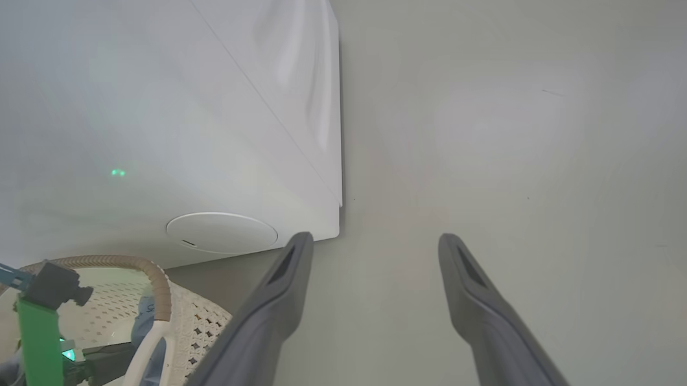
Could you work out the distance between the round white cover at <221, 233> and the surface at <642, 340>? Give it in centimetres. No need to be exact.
40 centimetres

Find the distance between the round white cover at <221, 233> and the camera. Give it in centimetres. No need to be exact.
33 centimetres

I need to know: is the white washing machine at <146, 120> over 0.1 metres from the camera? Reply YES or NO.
YES

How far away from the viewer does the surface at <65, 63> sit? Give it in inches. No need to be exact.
7 inches

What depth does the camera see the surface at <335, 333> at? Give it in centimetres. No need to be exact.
33 centimetres

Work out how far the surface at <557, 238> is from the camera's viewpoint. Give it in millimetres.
300 millimetres

